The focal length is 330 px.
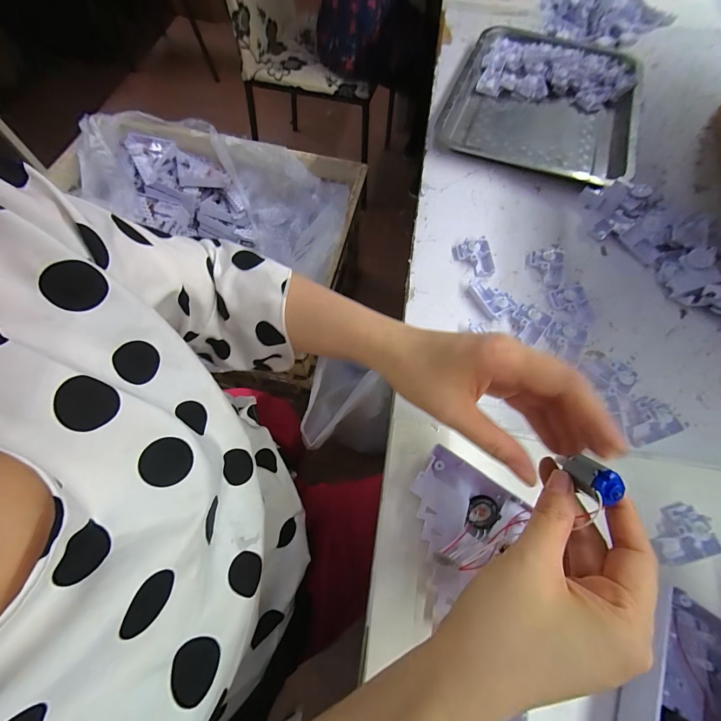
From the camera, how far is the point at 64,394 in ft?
0.58

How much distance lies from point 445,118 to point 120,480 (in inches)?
21.34

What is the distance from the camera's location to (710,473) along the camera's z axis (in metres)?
0.29

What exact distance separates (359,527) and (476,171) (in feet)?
1.67

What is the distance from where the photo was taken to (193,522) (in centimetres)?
20.5

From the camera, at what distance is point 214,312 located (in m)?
0.31

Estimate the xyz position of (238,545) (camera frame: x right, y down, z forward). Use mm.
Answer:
(-96, 146, 258)

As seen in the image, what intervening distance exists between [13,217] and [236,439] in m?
0.21

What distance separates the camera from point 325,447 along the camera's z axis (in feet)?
2.96

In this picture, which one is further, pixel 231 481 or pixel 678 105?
pixel 678 105

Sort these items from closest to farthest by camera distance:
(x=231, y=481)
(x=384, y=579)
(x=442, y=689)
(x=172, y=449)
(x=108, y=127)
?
(x=442, y=689)
(x=172, y=449)
(x=384, y=579)
(x=231, y=481)
(x=108, y=127)

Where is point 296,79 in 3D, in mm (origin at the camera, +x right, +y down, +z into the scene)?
(-202, -892, 1039)

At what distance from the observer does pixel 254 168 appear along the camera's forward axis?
94.3 cm

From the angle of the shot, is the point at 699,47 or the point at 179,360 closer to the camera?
the point at 179,360

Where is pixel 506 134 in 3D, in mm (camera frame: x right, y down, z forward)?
(211, -326, 472)

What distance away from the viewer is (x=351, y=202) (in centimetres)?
85.4

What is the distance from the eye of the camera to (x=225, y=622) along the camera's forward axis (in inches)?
8.69

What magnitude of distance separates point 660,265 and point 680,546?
0.29 meters

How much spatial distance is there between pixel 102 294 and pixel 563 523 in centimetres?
30.1

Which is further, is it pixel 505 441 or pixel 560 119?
pixel 560 119

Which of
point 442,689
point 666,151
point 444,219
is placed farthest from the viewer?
point 666,151

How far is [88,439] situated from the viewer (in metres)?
0.19

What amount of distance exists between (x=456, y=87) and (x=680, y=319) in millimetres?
434
